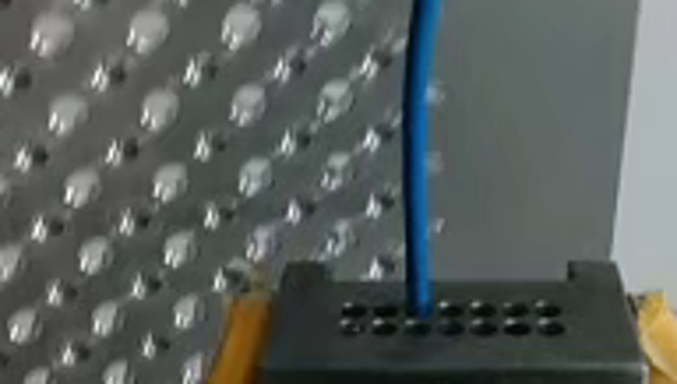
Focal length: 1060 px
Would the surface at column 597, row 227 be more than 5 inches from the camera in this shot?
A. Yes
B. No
A
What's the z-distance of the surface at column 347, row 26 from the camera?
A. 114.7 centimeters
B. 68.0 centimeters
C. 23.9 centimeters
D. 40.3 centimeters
C
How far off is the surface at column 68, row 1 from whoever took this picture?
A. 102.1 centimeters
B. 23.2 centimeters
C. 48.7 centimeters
B
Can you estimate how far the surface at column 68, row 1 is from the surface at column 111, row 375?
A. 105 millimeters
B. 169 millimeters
A
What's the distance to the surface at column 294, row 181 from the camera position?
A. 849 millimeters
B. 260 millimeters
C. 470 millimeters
B
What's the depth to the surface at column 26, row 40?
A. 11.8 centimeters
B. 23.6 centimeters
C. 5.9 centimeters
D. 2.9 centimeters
B
